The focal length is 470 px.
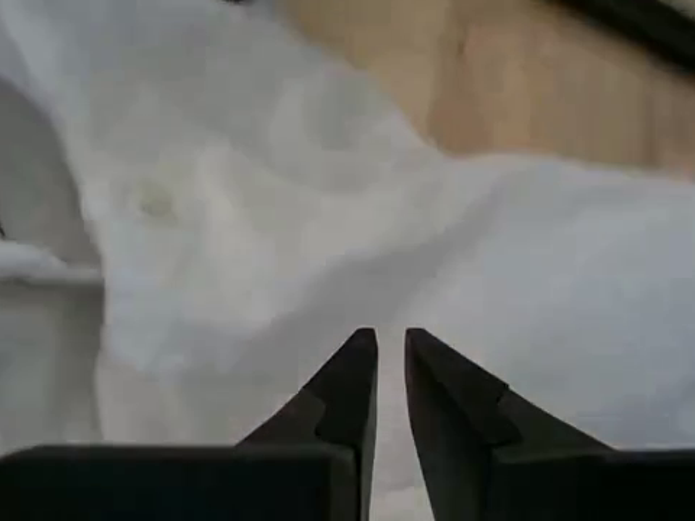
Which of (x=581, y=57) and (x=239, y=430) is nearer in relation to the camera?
(x=239, y=430)

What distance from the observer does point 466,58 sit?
32.7 cm

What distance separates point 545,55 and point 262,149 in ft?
0.831

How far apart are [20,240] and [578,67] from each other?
392 millimetres

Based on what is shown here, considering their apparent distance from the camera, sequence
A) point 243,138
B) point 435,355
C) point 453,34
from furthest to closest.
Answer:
1. point 453,34
2. point 243,138
3. point 435,355

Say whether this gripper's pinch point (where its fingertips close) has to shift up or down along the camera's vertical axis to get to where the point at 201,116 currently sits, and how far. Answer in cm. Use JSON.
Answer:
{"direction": "up", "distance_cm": 9.3}

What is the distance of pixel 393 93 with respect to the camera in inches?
11.31

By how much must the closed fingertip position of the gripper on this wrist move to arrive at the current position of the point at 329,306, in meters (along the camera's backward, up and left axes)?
(-0.089, 0.001, 0.018)

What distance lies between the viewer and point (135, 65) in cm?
23.3

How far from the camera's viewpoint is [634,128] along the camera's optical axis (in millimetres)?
360

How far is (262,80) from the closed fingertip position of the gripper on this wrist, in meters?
0.199

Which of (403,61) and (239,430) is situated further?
(403,61)

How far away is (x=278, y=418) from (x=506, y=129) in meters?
0.289

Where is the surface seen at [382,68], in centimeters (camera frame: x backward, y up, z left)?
(-29.4, 12.0, -2.2)

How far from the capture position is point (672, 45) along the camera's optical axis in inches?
16.20

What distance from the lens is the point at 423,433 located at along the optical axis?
0.087m

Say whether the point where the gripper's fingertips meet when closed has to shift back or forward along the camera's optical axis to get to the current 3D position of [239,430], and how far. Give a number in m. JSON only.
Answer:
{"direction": "forward", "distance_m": 0.065}

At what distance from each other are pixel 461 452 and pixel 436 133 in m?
0.245

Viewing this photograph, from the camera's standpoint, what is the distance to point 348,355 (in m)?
0.088

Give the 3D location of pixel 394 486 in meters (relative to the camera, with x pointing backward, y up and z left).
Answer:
(-0.184, -0.090, -0.019)

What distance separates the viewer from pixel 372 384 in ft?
0.256

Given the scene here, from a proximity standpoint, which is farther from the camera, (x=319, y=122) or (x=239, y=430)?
(x=319, y=122)

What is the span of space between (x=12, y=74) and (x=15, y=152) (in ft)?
0.129

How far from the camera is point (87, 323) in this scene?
0.562 ft

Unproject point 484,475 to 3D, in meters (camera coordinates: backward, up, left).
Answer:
(-0.058, -0.027, -0.017)

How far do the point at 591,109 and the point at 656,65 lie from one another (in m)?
0.127

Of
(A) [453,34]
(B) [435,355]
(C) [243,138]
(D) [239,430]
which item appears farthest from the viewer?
(A) [453,34]
